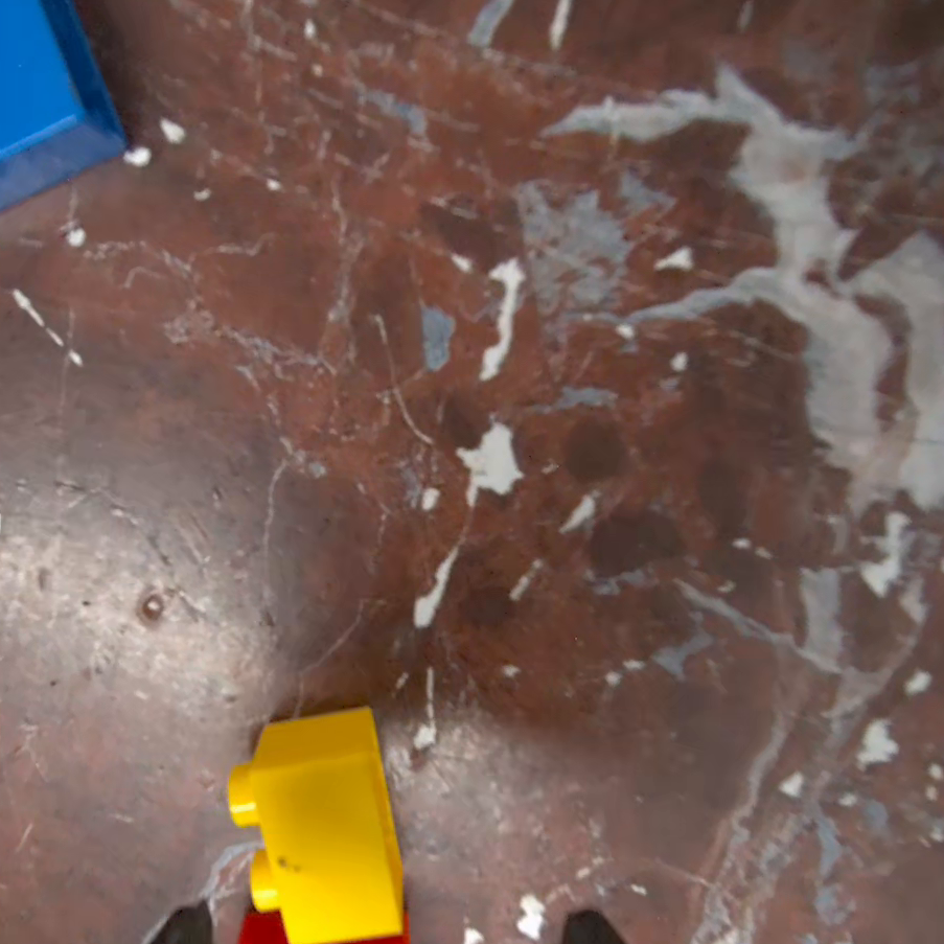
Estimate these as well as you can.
Is the small yellow lego at 308,791 too wide to fit between gripper fingers opened all the way to 1 centimeter? (Y/N)
Y.
For the small yellow lego at 308,791 to end up horizontally centred in the image, which way sideways does it need to move?
Right.
